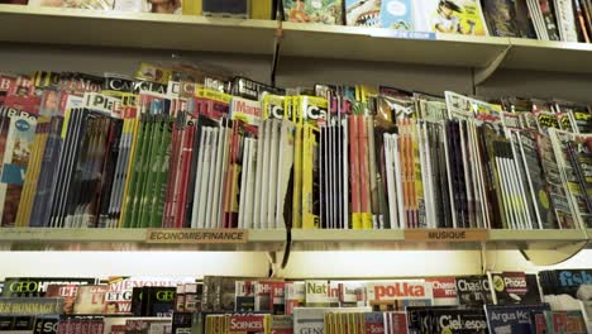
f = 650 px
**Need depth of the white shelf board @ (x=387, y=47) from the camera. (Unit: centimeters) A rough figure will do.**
175 centimeters

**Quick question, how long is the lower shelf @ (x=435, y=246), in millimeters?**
598 millimeters

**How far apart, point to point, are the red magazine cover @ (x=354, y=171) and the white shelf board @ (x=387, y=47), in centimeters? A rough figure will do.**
53 centimeters

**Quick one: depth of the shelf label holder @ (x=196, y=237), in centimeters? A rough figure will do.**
125 centimeters

